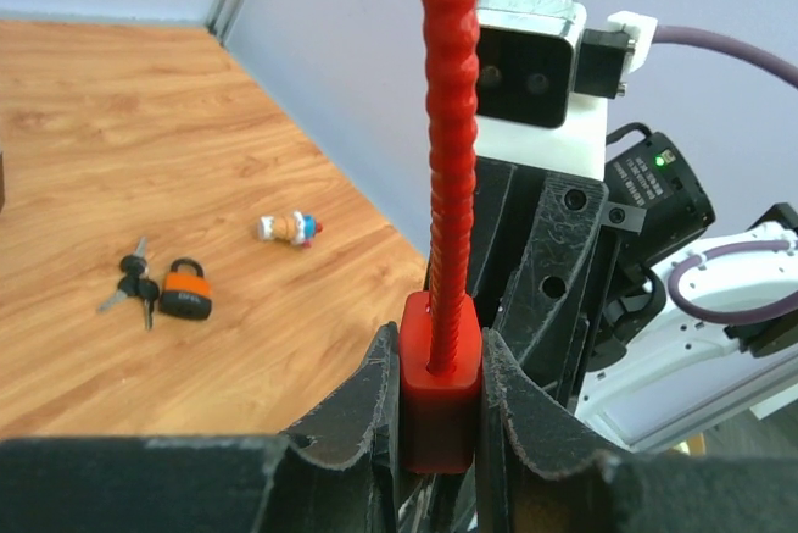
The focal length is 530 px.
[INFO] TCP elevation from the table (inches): 14.6
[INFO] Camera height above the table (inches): 18.2
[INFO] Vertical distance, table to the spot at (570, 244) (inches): 15.6
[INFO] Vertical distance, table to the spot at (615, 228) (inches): 15.9
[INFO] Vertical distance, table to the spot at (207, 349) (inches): 0.0
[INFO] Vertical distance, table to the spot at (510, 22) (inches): 16.9
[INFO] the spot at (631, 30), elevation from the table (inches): 17.8
